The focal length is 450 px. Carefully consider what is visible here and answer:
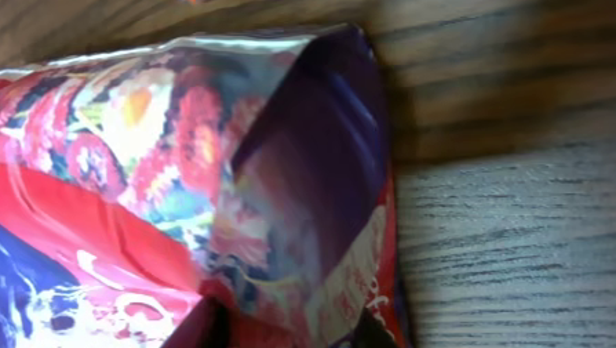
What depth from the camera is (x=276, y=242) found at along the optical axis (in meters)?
0.071

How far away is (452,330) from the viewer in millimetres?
128

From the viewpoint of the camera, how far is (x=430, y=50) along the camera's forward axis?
0.094 meters

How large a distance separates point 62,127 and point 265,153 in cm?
4.8

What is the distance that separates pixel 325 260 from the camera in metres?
0.076

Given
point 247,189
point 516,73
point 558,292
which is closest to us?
point 247,189

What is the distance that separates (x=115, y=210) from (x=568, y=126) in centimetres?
9.1

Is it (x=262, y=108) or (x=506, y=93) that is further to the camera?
(x=506, y=93)

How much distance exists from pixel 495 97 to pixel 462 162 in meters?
0.017

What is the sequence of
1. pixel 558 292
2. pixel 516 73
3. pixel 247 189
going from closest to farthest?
pixel 247 189 → pixel 516 73 → pixel 558 292

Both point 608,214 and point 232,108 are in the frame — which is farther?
point 608,214

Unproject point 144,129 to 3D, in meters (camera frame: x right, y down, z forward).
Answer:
(-0.029, -0.008, 0.076)

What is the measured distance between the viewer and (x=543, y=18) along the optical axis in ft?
0.276

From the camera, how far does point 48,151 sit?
0.090 metres

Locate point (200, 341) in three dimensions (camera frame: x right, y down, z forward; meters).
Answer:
(-0.018, 0.027, 0.073)

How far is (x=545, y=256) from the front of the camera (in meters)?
0.107

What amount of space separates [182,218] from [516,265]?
0.266 feet

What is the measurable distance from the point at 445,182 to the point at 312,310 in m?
0.050

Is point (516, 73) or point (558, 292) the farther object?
point (558, 292)

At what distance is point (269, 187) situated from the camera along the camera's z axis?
7.0 cm

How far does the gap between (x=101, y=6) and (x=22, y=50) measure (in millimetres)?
42

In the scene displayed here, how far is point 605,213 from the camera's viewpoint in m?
0.098

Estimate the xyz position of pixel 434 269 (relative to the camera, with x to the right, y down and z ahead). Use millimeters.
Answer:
(33, 25, 121)
